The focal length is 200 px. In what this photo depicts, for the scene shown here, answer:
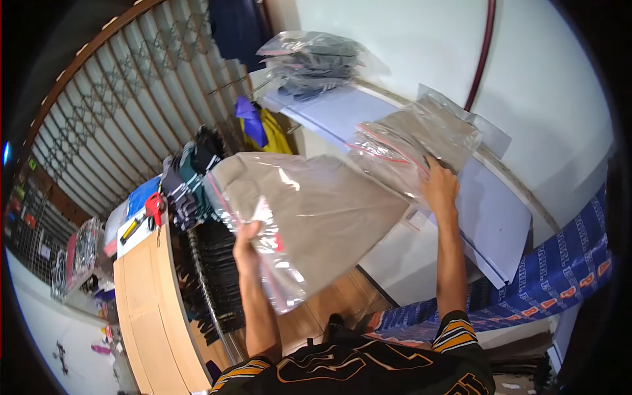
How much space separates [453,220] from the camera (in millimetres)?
352

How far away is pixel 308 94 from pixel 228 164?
53.0 centimetres

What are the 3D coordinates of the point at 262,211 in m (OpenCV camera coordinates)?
(-0.074, 0.013, 0.293)

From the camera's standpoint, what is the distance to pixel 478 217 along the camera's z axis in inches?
15.92

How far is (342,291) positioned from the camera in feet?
4.690

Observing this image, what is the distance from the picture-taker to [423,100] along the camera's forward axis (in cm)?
57.2

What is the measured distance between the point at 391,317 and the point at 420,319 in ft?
0.931

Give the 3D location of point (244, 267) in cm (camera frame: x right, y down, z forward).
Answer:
(-10.8, 10.3, 29.6)

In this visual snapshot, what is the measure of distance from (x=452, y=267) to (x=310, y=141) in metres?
1.161

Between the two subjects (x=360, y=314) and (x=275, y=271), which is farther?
(x=360, y=314)

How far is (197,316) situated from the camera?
0.875m

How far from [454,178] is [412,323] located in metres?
0.663

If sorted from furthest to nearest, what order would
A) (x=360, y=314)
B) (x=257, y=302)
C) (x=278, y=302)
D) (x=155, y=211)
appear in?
(x=360, y=314) → (x=155, y=211) → (x=257, y=302) → (x=278, y=302)

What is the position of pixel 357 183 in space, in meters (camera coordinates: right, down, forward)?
(0.098, -0.040, 0.430)

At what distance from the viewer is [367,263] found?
4.402 feet

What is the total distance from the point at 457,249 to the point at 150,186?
149.6 centimetres

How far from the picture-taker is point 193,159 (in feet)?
3.211

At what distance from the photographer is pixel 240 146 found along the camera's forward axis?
2.178 m

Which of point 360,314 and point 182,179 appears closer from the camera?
point 182,179

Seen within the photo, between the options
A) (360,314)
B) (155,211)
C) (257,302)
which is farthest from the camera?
(360,314)

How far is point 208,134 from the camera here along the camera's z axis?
1.010 meters

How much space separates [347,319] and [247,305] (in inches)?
50.24

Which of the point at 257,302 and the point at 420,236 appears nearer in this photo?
the point at 257,302
